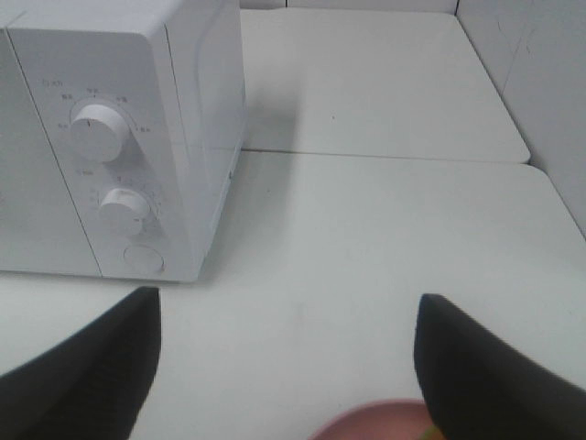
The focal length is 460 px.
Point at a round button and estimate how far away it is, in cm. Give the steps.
Position in the image: (101, 132)
Opposite edges: (85, 156), (113, 110)
Size in pixels = √((113 - 85)² + (156 - 110)²) = 54 px
True size ≈ 4.0 cm
Depth = focal length × true size / size in pixels = 460 × 4.0 / 54 = 34.1 cm
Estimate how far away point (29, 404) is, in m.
0.065
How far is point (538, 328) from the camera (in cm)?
40.6
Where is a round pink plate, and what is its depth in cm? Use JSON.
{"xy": [389, 419], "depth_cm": 33.5}
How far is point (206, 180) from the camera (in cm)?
43.8
